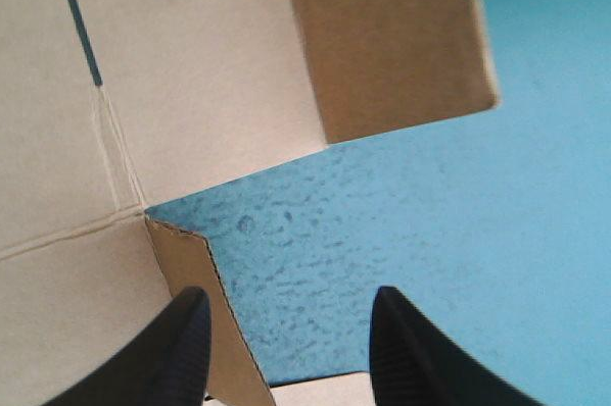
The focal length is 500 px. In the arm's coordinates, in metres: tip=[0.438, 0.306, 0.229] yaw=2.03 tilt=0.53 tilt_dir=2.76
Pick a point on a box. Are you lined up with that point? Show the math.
Box: pixel (122, 92)
Spot straight below the gripper: (197, 264)
Gap right in the picture ≈ -0.025 m
Gap up in the picture ≈ 0.074 m
Picture right, in the arm's axes = (cos(yaw), sin(yaw)) = (cos(2.03), sin(2.03)) = (-0.443, 0.896)
Picture up, in the arm's axes = (-sin(yaw), cos(yaw)) = (-0.896, -0.443)
Move = gap right × picture right + gap up × picture up = -0.025 × (-0.443, 0.896) + 0.074 × (-0.896, -0.443) = (-0.055, -0.055) m
Goal = tip + move = (0.438, 0.306) + (-0.055, -0.055) = (0.383, 0.251) m
Distance to move = √((-0.055)² + (-0.055)²) = 0.078 m
Lined up (within 0.02 m)? 0.078 ≥ 0.02, so no
